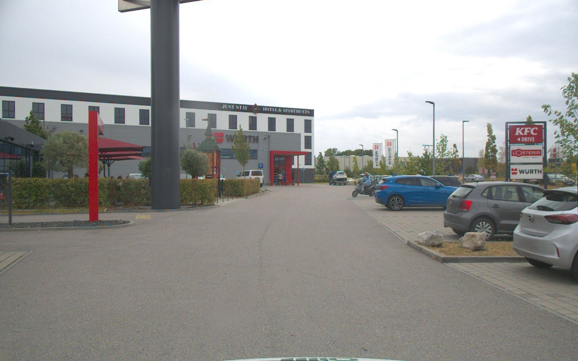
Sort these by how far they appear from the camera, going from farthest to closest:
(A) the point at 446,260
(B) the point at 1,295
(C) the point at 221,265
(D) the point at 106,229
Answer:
(D) the point at 106,229 → (A) the point at 446,260 → (C) the point at 221,265 → (B) the point at 1,295

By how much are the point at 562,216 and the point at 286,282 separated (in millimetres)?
4296

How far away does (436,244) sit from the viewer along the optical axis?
34.7 ft

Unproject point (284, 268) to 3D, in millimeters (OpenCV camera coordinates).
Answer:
(-152, 1474, 8241)

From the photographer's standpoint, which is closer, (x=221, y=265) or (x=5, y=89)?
(x=221, y=265)

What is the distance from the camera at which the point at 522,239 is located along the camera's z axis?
8251mm

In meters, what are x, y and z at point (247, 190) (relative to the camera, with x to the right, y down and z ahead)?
(-3.10, 0.85, 32.50)

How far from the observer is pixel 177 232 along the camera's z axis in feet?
43.6

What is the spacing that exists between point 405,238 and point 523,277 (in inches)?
196

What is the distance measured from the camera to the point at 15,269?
8100 mm

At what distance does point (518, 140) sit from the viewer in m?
30.1

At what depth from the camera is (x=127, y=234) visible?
12.7 m

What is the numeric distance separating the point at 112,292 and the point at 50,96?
8188cm

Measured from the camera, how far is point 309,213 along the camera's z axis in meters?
19.7

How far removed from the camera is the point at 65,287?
262 inches

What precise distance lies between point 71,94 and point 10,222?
72.8 meters

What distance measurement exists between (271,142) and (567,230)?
57.3m

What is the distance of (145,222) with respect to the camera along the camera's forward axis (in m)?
15.7

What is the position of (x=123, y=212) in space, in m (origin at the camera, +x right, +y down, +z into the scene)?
(-6.58, 1.29, 18.79)

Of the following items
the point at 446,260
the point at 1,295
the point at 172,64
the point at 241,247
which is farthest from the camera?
the point at 172,64

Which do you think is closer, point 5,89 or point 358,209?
point 358,209

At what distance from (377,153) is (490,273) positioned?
72.9 m

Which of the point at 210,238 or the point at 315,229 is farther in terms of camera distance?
the point at 315,229
